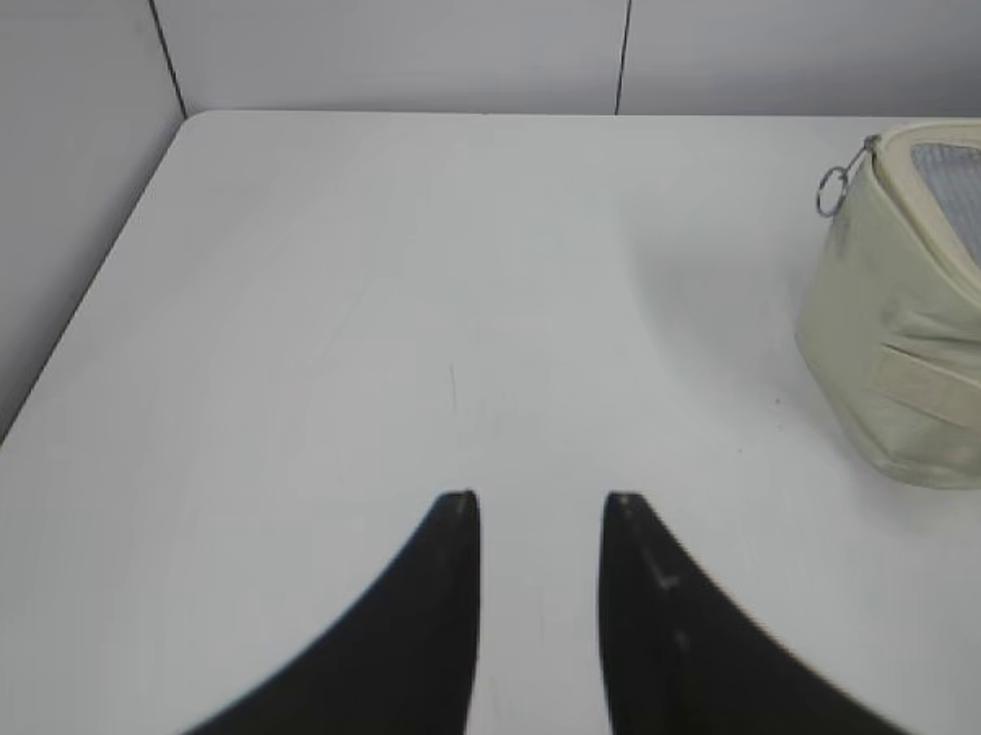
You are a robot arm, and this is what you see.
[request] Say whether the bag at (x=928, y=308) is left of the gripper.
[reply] No
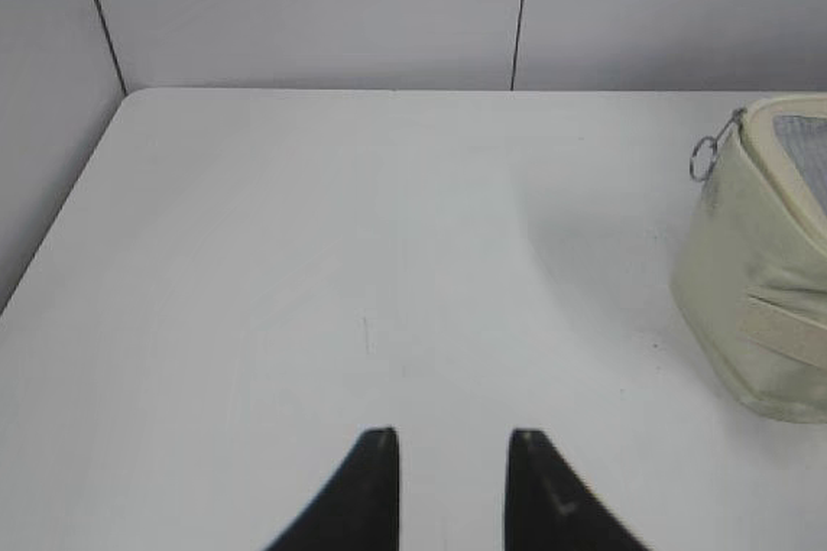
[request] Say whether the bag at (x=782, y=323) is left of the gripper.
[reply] No
